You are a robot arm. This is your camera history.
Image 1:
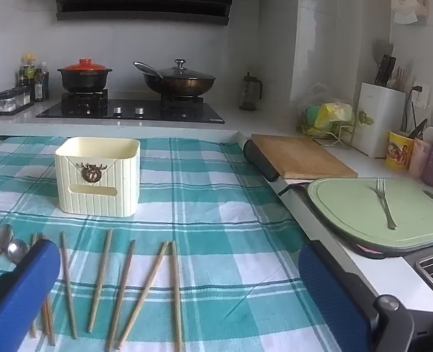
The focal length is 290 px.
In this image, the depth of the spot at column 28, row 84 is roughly 1180 mm.
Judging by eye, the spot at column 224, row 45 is 1450 mm from the camera.
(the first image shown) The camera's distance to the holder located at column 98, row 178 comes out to 505 mm.
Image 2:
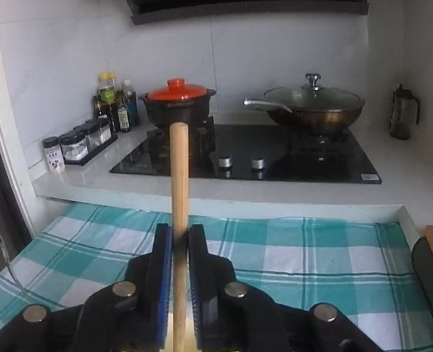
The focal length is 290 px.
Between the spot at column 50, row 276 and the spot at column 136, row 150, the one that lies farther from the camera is the spot at column 136, row 150.
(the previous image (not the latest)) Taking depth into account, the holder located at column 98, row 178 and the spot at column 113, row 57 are 1110 mm apart.
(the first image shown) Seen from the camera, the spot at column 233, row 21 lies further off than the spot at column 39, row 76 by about 192 mm.
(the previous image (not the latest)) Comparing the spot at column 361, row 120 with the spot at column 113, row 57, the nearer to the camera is the spot at column 361, row 120.
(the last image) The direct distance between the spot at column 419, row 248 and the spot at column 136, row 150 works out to 847 mm.
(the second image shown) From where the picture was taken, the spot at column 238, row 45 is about 1030 mm away.
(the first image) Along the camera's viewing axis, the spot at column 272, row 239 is 539 mm out.
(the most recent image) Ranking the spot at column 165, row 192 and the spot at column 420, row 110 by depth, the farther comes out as the spot at column 420, row 110.
